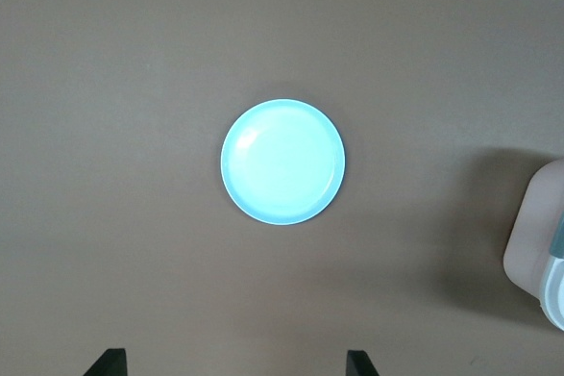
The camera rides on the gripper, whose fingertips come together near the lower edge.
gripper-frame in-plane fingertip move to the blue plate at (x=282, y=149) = Right: 1.8in / up: 5.8in
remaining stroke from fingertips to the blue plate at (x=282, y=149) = 16.3in
